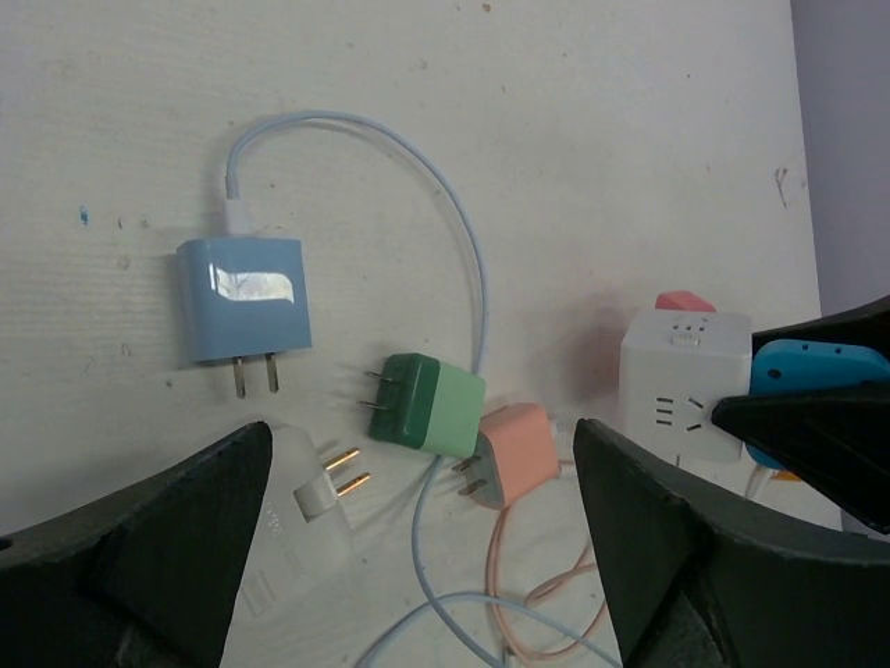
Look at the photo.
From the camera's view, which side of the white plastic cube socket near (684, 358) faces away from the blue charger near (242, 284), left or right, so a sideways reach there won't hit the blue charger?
right

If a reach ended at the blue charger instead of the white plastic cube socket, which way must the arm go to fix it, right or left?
right

